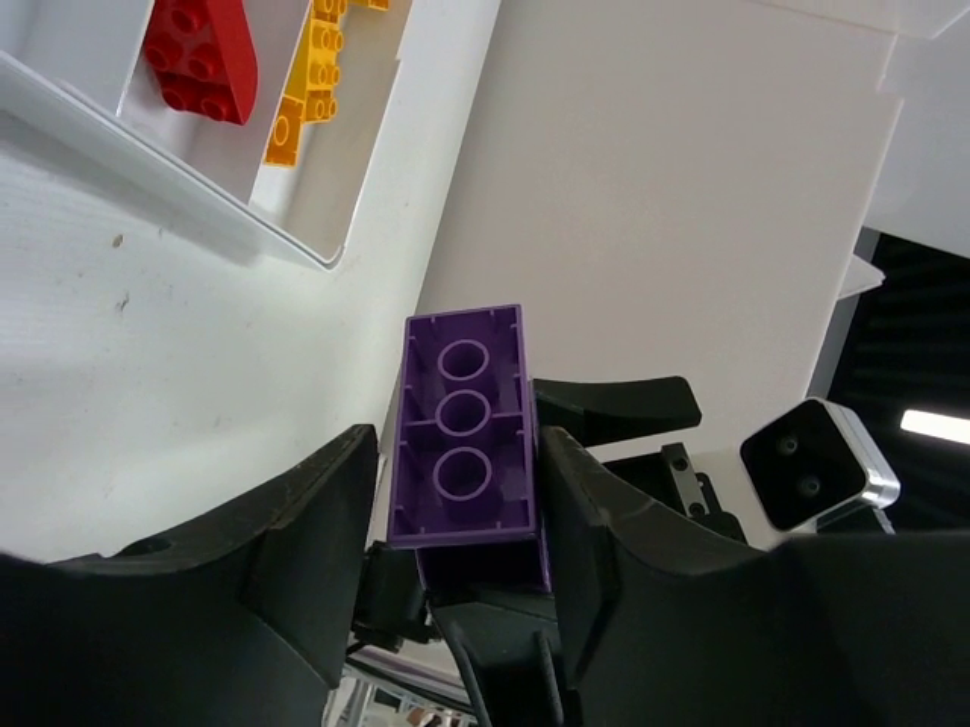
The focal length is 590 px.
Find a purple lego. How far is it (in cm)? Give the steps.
Pixel: (463, 491)
Edge pixels: (398, 429), (533, 424)
Size in the image = √((533 - 398)² + (429 - 424)²) = 135 px
Real size ≈ 3.1 cm
Distance from the camera = focal length × real size / size in the image = 590 × 3.1 / 135 = 13.5 cm
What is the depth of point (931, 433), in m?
2.746
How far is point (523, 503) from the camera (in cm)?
13.0
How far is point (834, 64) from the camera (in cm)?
77.0
